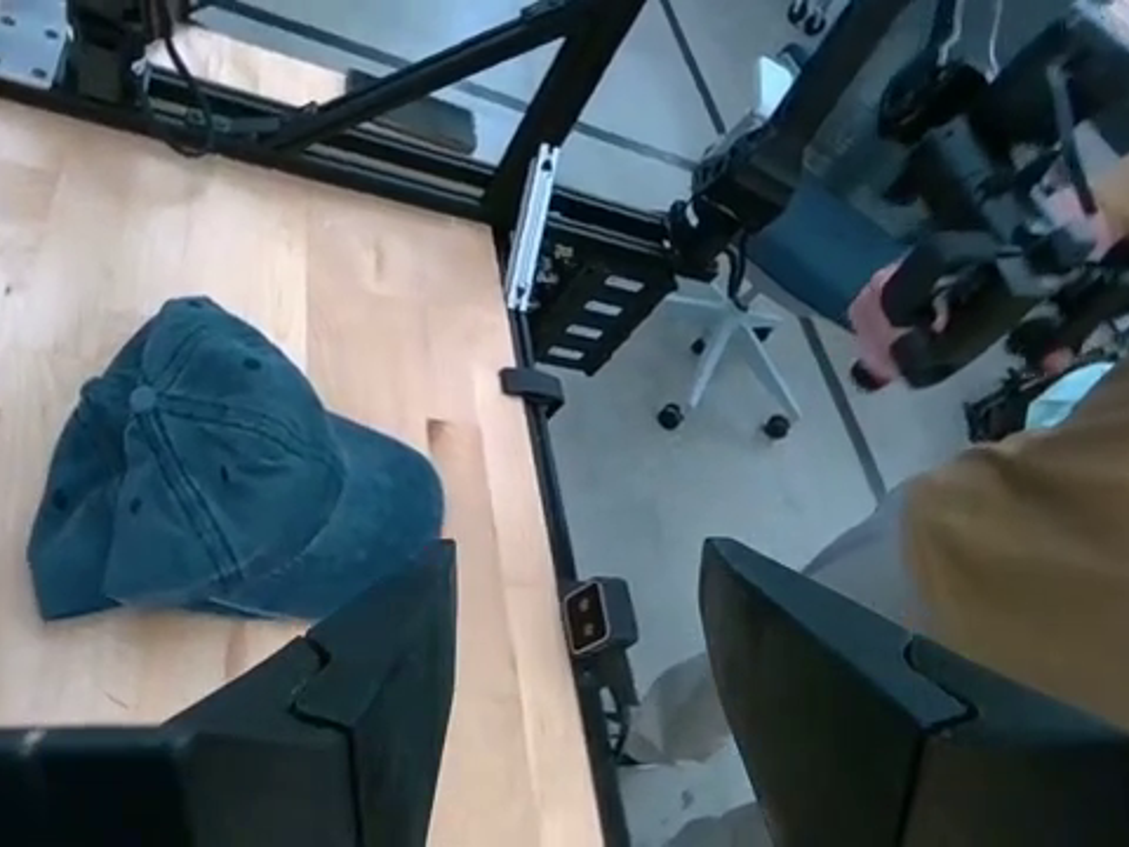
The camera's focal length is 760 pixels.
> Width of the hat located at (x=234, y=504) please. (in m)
0.227 metres
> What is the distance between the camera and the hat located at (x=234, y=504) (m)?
0.427 metres
